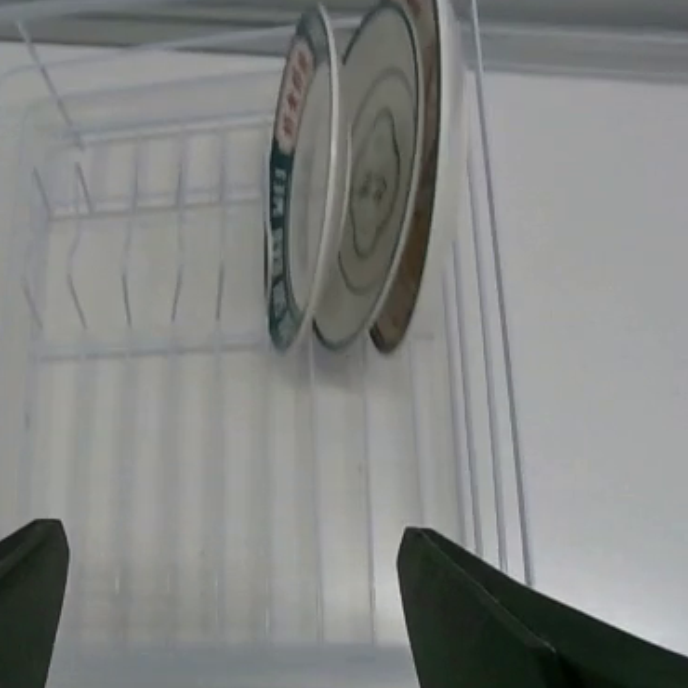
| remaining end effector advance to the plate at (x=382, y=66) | 32.2 centimetres |
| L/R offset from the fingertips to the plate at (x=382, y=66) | right by 8.1 centimetres |
